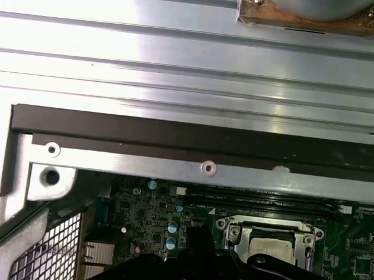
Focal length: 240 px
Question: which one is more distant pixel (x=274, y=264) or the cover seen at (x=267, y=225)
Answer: the cover seen at (x=267, y=225)

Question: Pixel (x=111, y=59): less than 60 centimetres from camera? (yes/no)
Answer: yes

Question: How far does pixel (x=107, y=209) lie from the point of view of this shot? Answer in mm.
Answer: 215 millimetres

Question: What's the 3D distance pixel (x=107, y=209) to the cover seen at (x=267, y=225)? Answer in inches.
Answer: 5.8 inches

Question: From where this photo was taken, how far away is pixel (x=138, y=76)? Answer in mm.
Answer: 255 millimetres

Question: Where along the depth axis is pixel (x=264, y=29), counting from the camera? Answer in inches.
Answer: 9.9 inches

